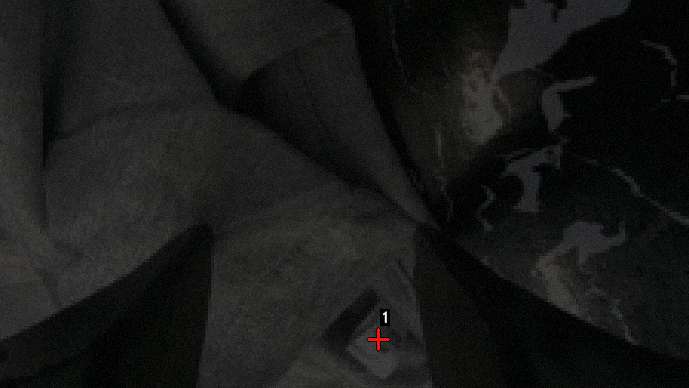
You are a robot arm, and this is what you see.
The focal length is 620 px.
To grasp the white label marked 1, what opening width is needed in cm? 1.5
